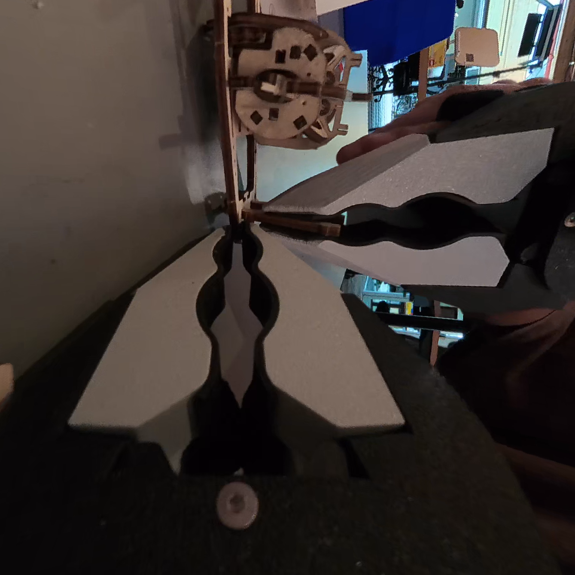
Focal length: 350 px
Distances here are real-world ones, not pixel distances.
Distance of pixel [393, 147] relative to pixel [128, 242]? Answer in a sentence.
As the crow flies, pixel [128, 242] to pixel [393, 147] is 4.0 in.

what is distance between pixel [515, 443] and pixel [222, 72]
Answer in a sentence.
Measured in 3D, the distance from pixel [515, 443] to pixel [222, 72] is 15.5 in.

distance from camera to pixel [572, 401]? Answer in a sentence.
The distance from the camera to pixel [572, 401] is 13.4 in.

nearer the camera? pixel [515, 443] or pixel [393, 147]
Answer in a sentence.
Measured from the camera, the closer of pixel [515, 443] and pixel [393, 147] is pixel [393, 147].

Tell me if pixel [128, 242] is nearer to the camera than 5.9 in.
Yes.

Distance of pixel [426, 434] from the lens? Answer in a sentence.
From the viewpoint of this photo, pixel [426, 434] is 2.7 in away.

